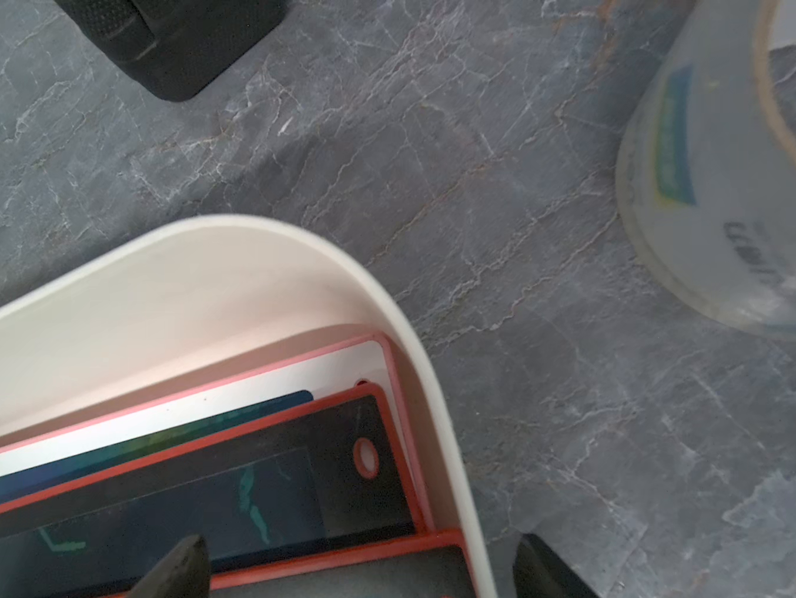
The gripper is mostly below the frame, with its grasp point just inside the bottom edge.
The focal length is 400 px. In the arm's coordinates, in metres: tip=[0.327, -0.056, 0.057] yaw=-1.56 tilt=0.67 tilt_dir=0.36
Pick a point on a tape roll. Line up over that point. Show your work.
Tape roll: at (781, 253)
Spot straight below the gripper: (383, 545)
Offset right in the image: about 0.093 m
Offset up in the image: about 0.068 m
Image right, in the arm's axes = (cos(yaw), sin(yaw)) = (cos(-1.56), sin(-1.56)) = (0.011, -1.000)
Image up, in the arm's axes = (-sin(yaw), cos(yaw)) = (1.000, 0.011)
Move = offset right * image right + offset up * image up = 0.093 * (0.011, -1.000) + 0.068 * (1.000, 0.011) = (0.069, -0.092) m
New position = tip + move = (0.327, -0.056) + (0.069, -0.092) = (0.396, -0.148) m
Length of the move = sqrt(0.069^2 + (-0.092)^2) = 0.115 m
Already lined up (within 0.02 m)? 0.115 >= 0.02, so no
